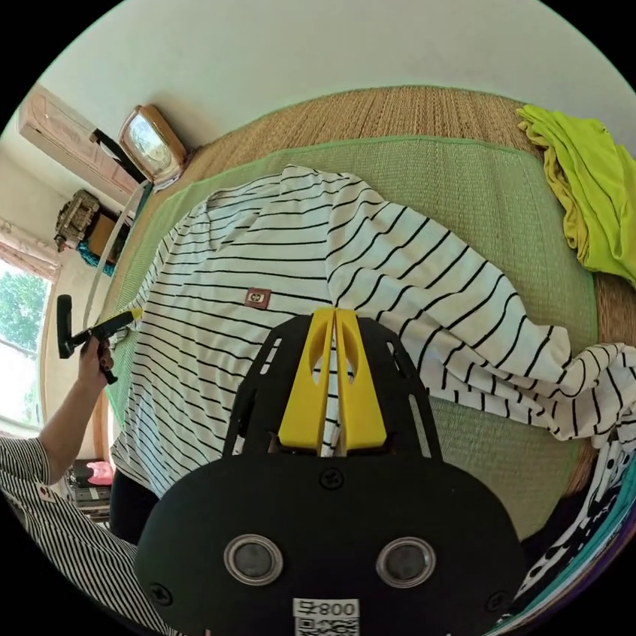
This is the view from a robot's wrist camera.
Distance of the surface at [435, 143] from the lens (m)? Reply in plain English. In this image, the depth of the surface at [435, 143] is roughly 0.202 m.
Which sits further from the lens, the surface at [353, 271] or the surface at [289, 221]? Reply in plain English. Comparing the surface at [353, 271] and the surface at [289, 221], the more distant object is the surface at [289, 221].
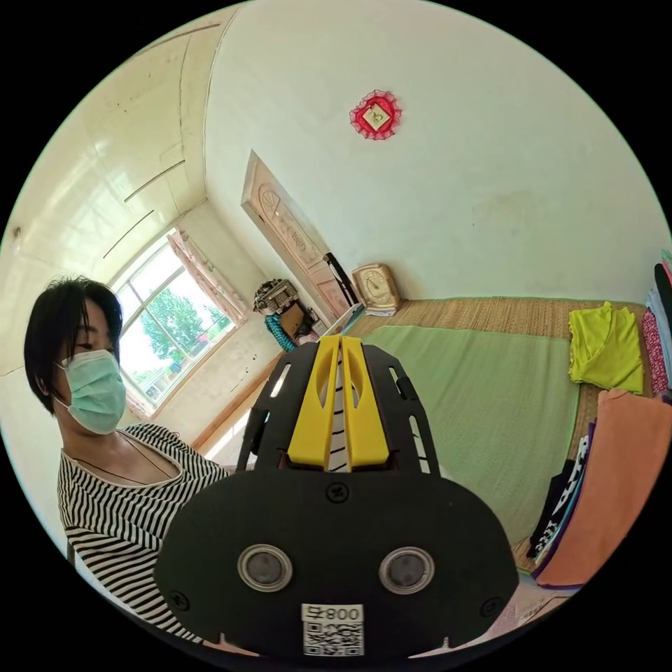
Distance of the surface at [350, 299] from the lens (m)? Reply in plain English. In this image, the depth of the surface at [350, 299] is roughly 1.746 m.
Which sits further from the lens, the surface at [421, 178] or the surface at [244, 364]? Reply in plain English. Comparing the surface at [421, 178] and the surface at [244, 364], the more distant object is the surface at [244, 364].
